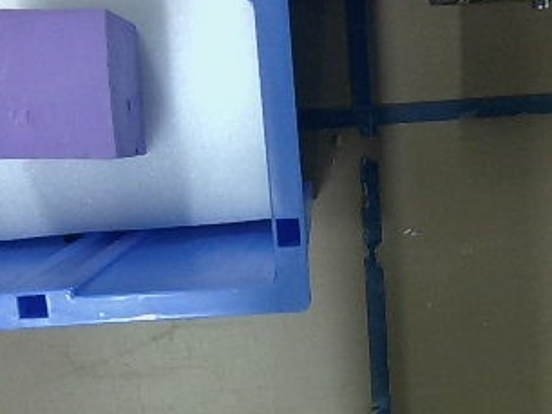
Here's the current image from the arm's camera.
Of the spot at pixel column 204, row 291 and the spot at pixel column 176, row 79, the spot at pixel column 176, row 79 is lower.
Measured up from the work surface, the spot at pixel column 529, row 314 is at 0.0 cm.
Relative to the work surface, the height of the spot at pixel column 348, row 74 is 0.0 cm.
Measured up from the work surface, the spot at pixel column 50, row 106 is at 9.4 cm.
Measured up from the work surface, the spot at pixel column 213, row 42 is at 3.2 cm.
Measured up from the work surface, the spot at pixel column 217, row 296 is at 13.8 cm.
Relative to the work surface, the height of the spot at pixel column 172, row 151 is 3.3 cm.
